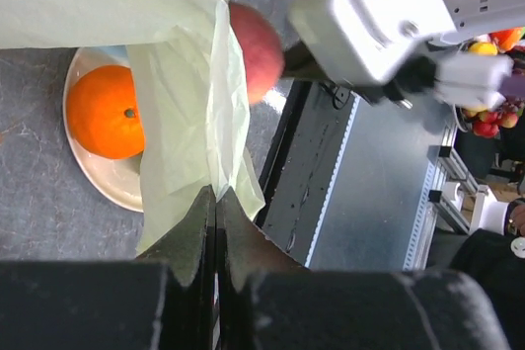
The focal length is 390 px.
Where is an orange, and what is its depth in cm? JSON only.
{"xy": [102, 111], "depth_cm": 28.9}
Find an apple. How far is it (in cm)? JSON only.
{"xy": [484, 129], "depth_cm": 92.4}
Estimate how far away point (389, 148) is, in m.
0.74
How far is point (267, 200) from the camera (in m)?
0.53
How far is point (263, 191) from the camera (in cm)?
52.4
